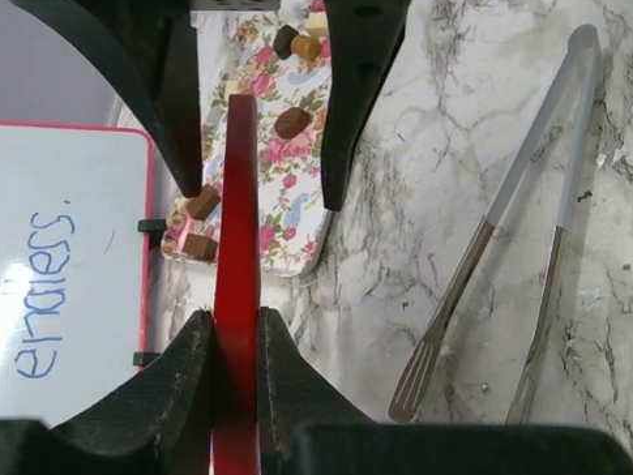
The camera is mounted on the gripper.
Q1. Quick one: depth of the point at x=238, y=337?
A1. 130 mm

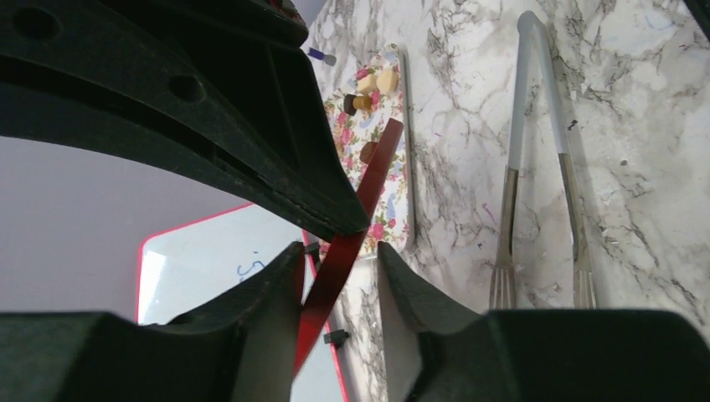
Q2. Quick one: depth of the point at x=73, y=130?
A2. 103 mm

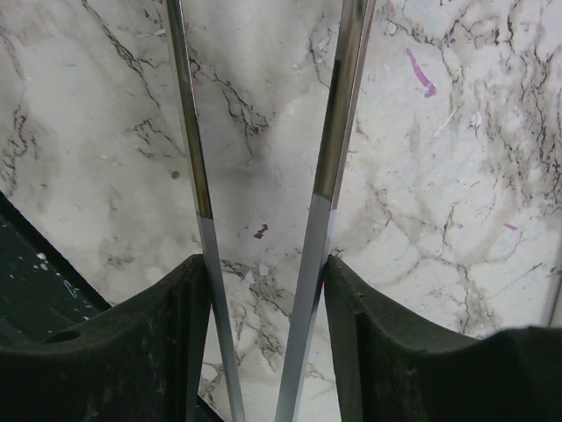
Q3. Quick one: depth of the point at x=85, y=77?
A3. 147 mm

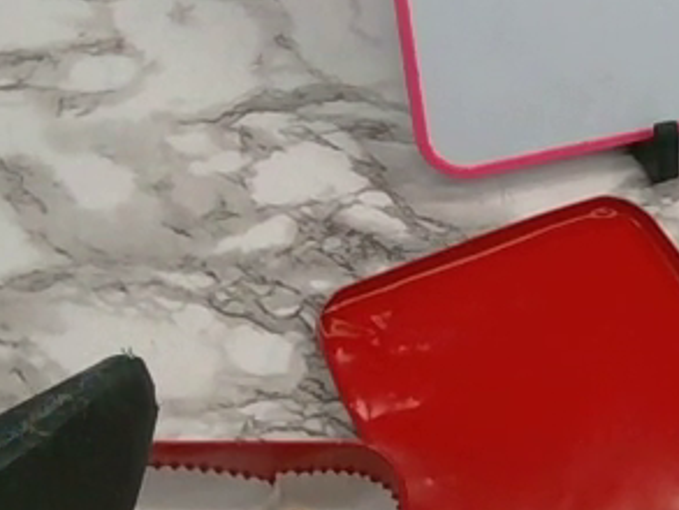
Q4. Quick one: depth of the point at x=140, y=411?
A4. 149 mm

